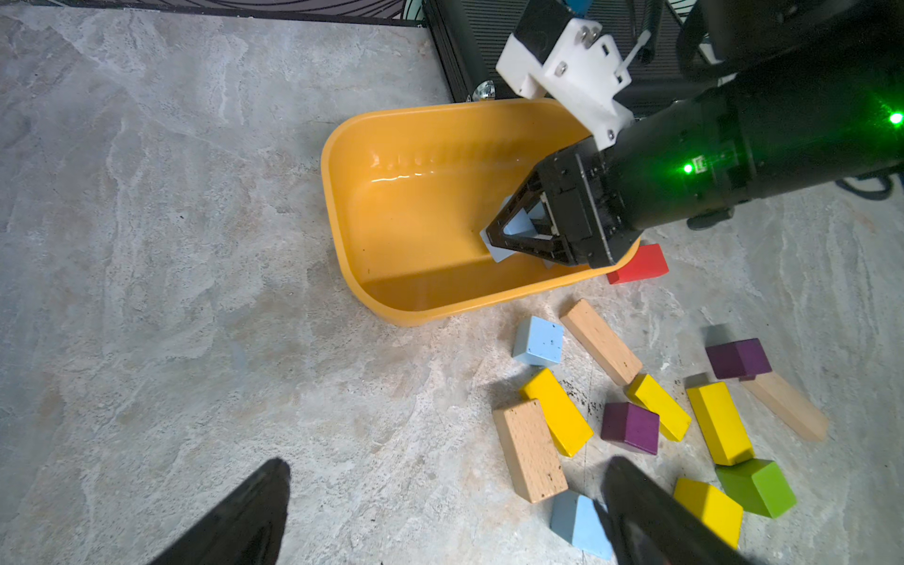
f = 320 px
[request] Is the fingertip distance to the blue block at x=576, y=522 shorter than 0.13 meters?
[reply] no
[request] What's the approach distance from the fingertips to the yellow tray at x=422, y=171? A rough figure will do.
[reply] Estimated 26 centimeters.
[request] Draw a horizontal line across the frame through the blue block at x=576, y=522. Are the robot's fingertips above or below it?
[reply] The robot's fingertips appear above the blue block at x=576, y=522 in the frame.
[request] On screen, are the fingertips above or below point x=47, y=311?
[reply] In the picture, the fingertips are below point x=47, y=311.
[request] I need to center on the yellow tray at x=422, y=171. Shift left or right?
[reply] Left, no doubt.
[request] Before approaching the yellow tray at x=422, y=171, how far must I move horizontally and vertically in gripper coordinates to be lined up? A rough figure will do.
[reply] You'd move 2 centimeters left and 4 centimeters up.
